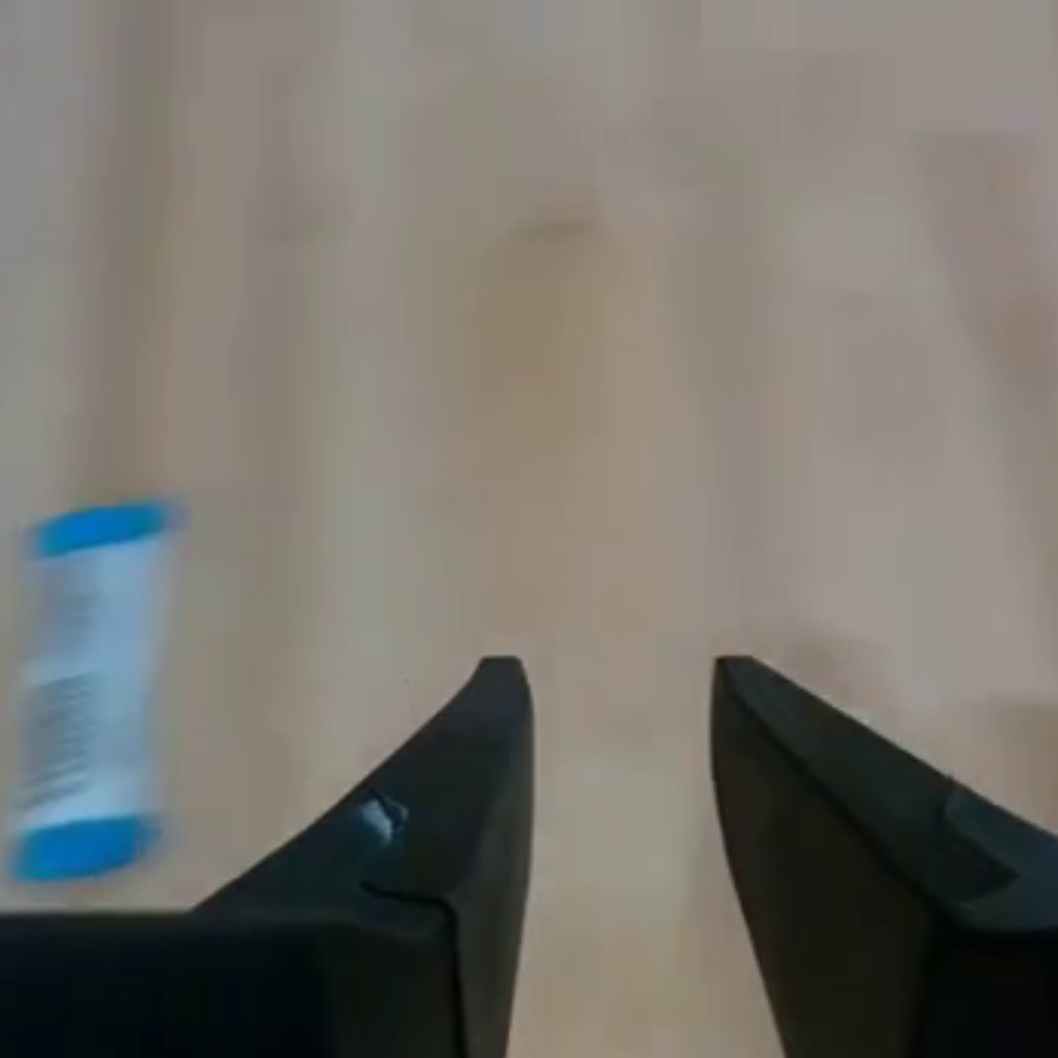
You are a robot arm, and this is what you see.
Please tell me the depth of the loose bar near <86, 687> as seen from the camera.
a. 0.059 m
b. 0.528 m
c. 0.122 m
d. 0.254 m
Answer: d
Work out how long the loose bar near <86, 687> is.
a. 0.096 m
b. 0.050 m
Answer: a
